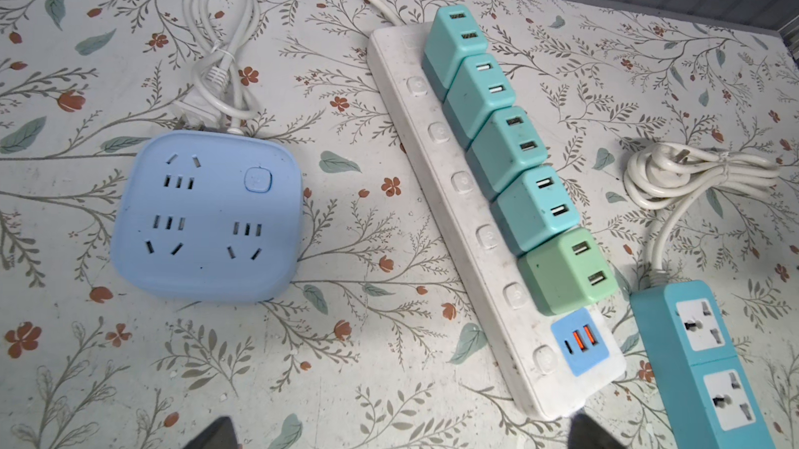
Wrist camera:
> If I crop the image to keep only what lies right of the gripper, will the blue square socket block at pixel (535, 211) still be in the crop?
Yes
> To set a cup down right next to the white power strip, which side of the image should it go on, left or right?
Right
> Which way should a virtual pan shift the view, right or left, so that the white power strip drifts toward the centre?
Right
